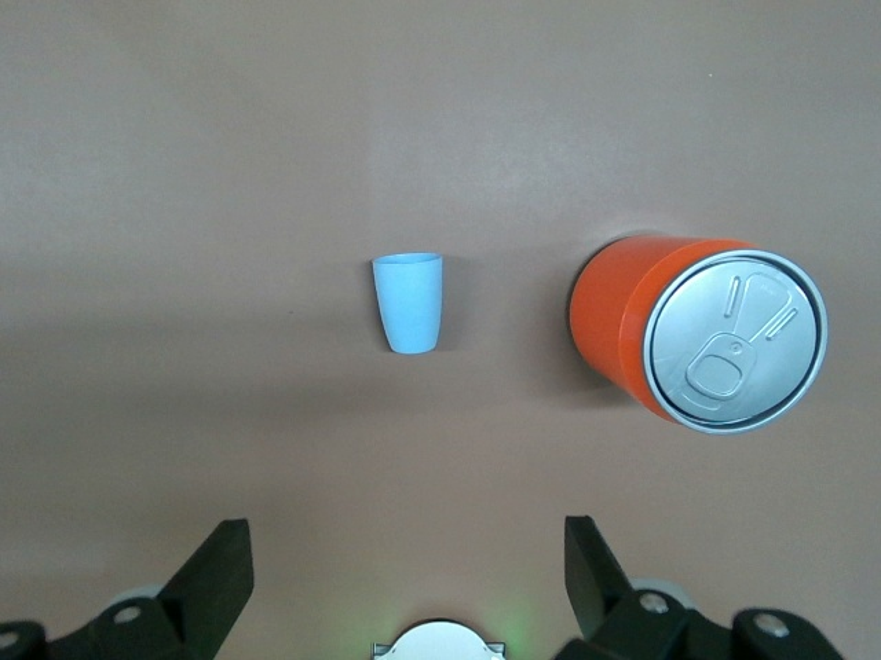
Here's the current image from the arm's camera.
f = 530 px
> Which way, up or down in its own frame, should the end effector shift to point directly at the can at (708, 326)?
up
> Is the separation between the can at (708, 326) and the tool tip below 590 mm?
yes
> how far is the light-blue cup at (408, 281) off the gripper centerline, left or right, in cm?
left by 2.4 cm
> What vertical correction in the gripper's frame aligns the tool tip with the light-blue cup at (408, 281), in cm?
up by 6.6 cm
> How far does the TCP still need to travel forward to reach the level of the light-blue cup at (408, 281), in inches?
16.6 in
